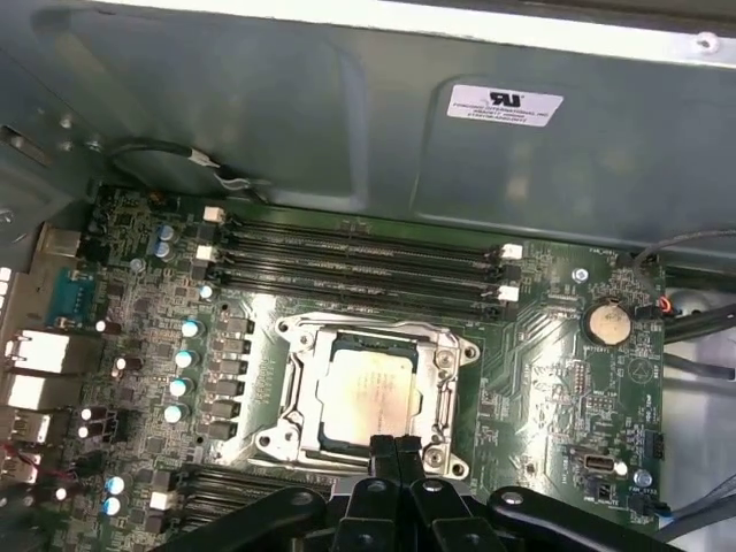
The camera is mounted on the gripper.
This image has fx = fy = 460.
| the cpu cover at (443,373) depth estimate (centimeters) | 22.0 |
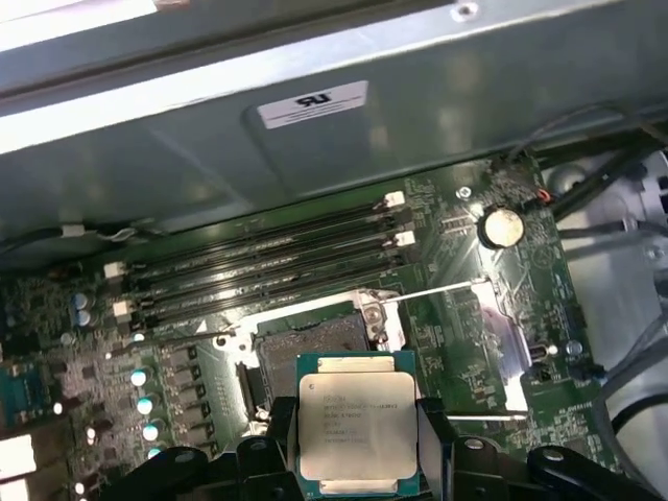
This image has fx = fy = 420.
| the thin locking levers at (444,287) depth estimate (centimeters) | 22.1 |
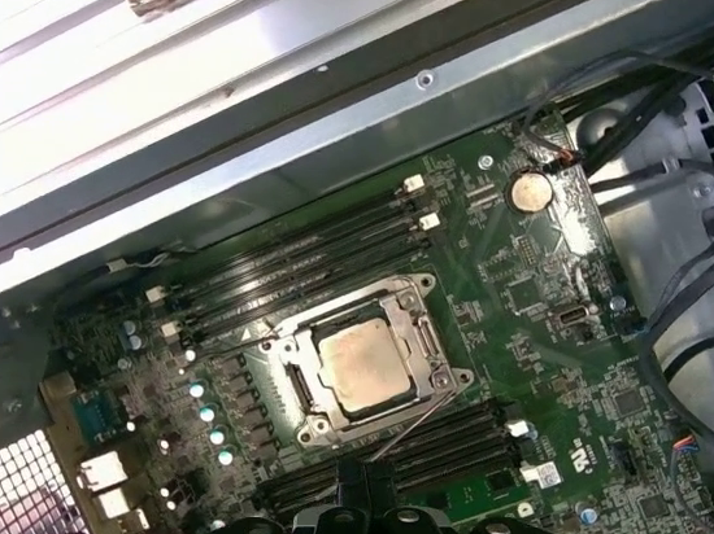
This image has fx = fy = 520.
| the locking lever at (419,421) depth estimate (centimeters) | 27.8 |
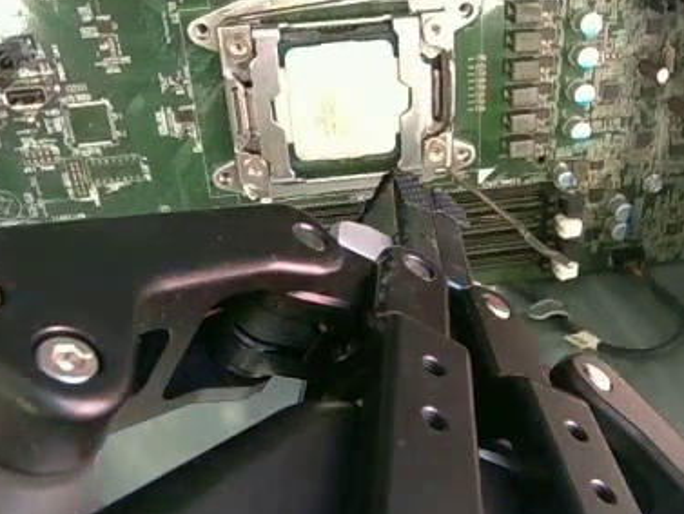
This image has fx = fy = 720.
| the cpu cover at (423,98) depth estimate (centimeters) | 26.5 |
